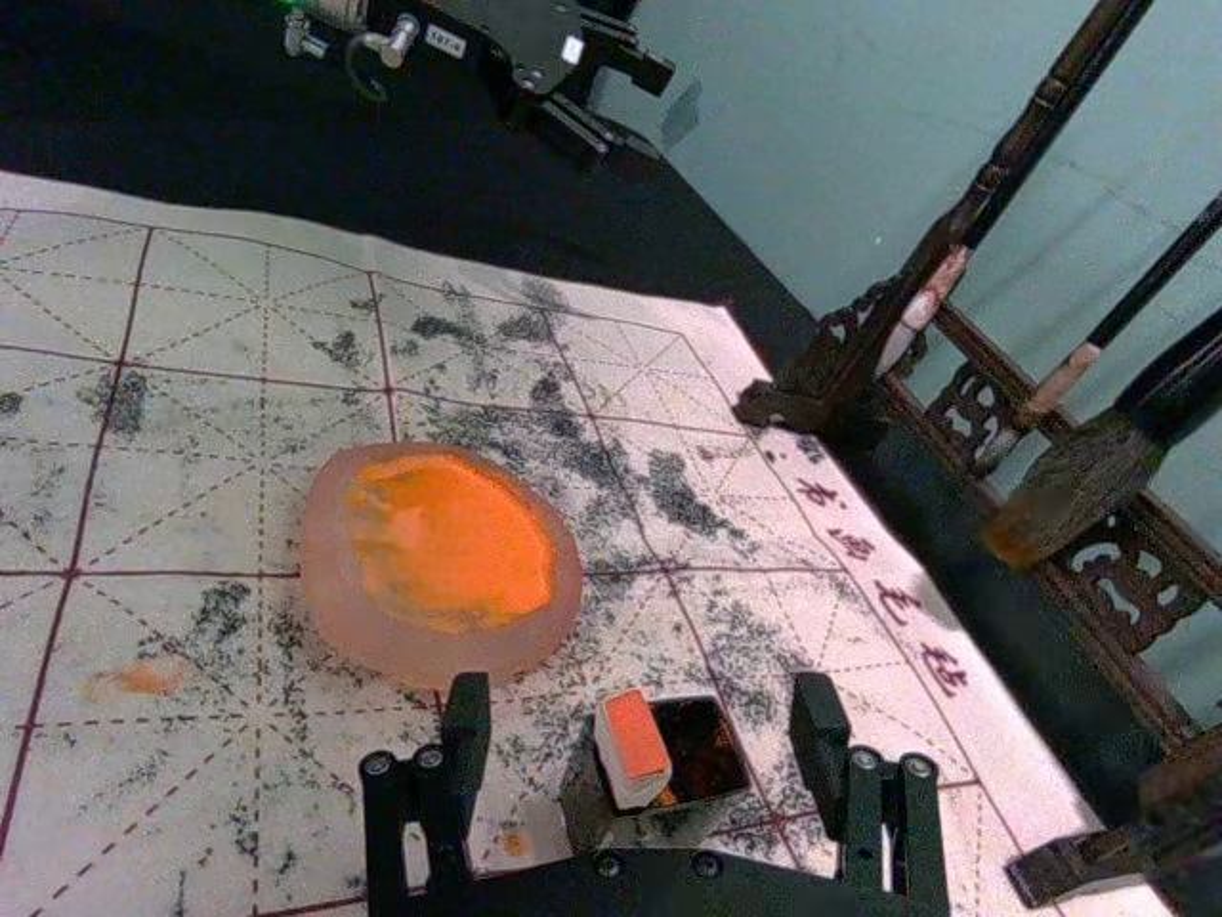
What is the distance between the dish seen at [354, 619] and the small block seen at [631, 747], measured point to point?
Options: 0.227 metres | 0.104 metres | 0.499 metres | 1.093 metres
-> 0.104 metres
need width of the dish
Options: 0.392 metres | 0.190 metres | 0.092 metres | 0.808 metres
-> 0.092 metres
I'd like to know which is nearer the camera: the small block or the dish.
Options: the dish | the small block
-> the small block
